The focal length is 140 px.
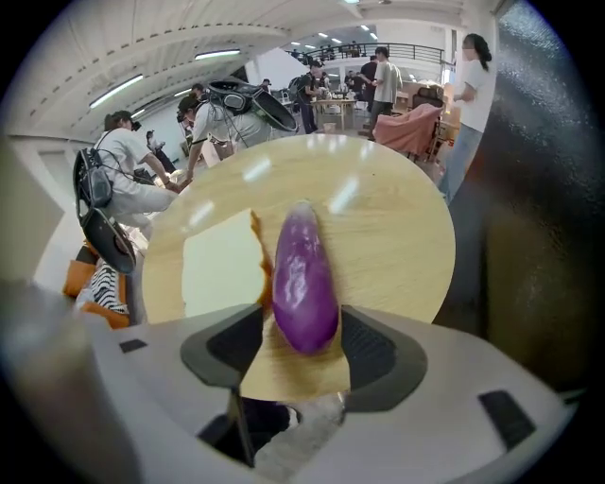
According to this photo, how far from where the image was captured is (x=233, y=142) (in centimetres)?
100.8

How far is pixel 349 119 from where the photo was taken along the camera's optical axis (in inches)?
100.61

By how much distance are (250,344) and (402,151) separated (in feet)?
6.43

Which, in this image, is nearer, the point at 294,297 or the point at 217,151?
the point at 294,297

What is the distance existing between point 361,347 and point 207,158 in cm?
345.2

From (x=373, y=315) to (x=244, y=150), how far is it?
569mm

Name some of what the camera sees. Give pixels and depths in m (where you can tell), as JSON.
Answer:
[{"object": "glossy purple eggplant", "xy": [303, 270], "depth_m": 0.096}, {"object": "bread", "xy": [218, 265]}]

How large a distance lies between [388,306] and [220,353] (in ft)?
0.41

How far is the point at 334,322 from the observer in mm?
81

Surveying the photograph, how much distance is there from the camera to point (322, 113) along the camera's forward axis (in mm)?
2613

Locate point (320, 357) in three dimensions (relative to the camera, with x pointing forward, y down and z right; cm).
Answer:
(9.2, 9.5, 1.6)

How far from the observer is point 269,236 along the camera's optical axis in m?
0.18

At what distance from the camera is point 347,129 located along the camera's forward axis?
2605mm

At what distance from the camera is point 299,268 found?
0.318ft

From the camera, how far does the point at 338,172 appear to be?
0.801 ft

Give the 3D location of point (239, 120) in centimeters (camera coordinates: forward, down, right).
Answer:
(88.7, -92.0, -48.1)

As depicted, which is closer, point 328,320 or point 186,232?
point 328,320

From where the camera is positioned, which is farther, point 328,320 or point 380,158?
point 380,158
